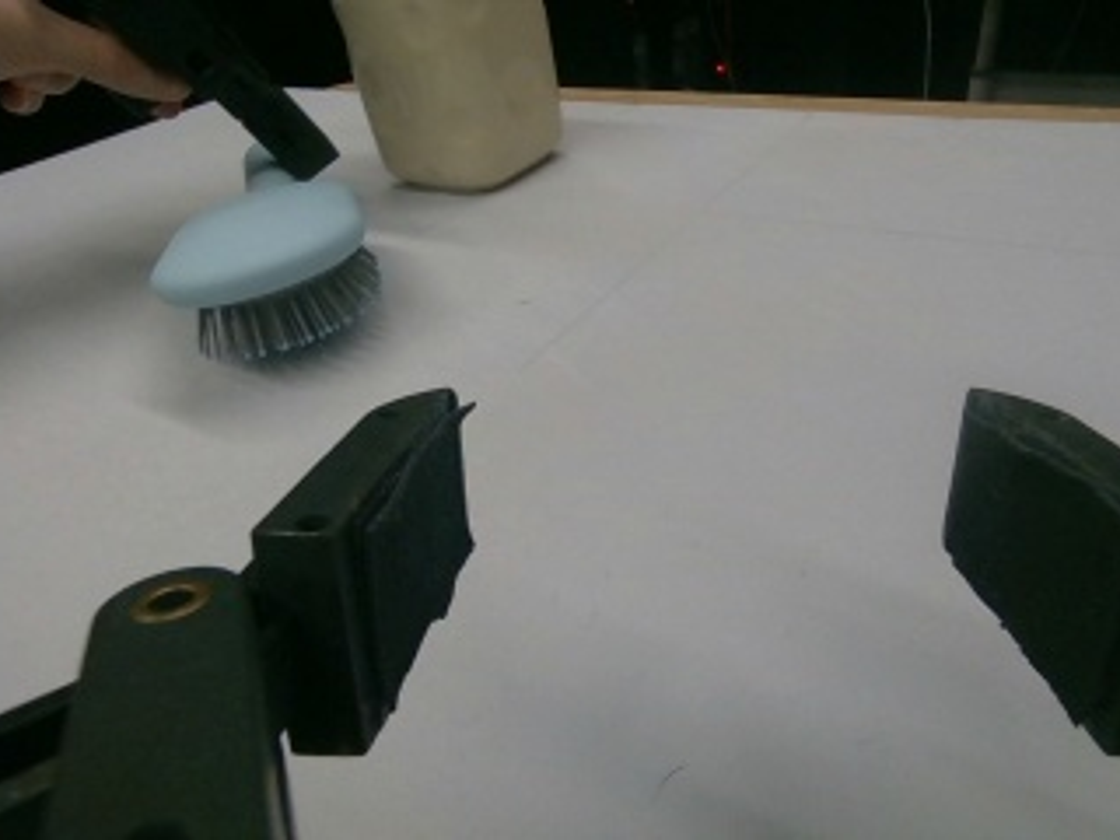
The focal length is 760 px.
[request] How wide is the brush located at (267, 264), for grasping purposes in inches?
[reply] 3.0 in
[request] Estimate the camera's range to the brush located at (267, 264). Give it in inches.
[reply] 9.4 in
